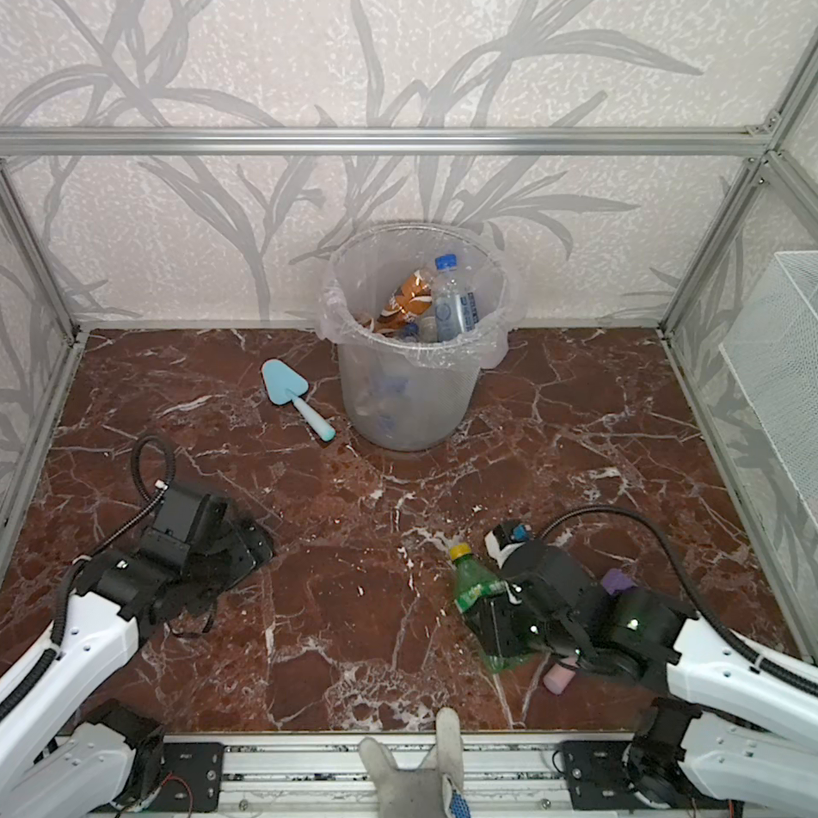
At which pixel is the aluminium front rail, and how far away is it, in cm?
(100, 776), 60.0 cm
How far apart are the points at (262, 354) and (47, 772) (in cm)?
76.3
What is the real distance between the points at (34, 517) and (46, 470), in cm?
8.5
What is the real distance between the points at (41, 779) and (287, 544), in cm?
45.0
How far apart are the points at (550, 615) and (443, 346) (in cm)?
34.9
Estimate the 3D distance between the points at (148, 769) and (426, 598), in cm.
41.0
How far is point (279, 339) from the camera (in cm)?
122.4
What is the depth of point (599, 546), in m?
0.951
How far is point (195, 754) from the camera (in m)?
0.760
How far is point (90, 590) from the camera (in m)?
0.549
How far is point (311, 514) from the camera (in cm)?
98.4
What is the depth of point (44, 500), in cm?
99.9
